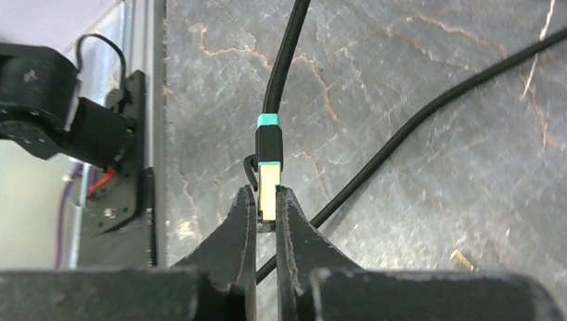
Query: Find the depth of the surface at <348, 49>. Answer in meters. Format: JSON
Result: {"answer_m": 0.310}
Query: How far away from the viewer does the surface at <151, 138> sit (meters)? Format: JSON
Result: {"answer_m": 0.421}
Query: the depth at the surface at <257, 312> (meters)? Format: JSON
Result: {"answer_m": 0.066}
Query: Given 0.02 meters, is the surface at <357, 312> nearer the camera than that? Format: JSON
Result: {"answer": false}
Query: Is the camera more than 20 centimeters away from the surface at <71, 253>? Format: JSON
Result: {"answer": true}
